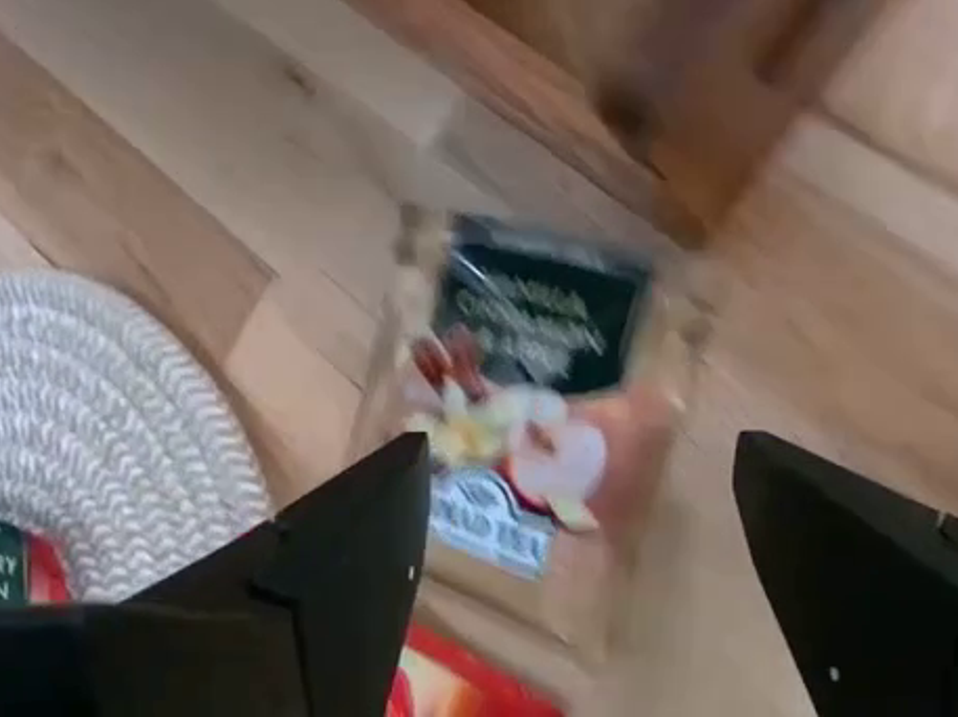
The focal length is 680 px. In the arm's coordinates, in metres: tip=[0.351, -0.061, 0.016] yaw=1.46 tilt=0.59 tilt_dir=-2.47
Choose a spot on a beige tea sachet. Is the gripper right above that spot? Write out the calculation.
Beige tea sachet: at (523, 435)
Going straight down, the gripper lands at: (635, 443)
Error right in the image ~ -0.022 m
Error up in the image ~ 0.002 m
Image right, in the arm's axes = (cos(yaw), sin(yaw)) = (cos(1.46), sin(1.46)) = (0.111, 0.994)
Image up, in the arm's axes = (-sin(yaw), cos(yaw)) = (-0.994, 0.111)
Move = error right * image right + error up * image up = -0.022 * (0.111, 0.994) + 0.002 * (-0.994, 0.111) = (-0.004, -0.022) m
Target = tip + move = (0.351, -0.061) + (-0.004, -0.022) = (0.347, -0.083) m
Length of the move = sqrt((-0.004)**2 + (-0.022)**2) = 0.022 m
Lined up (within 0.02 m)? 0.022 >= 0.02, so no
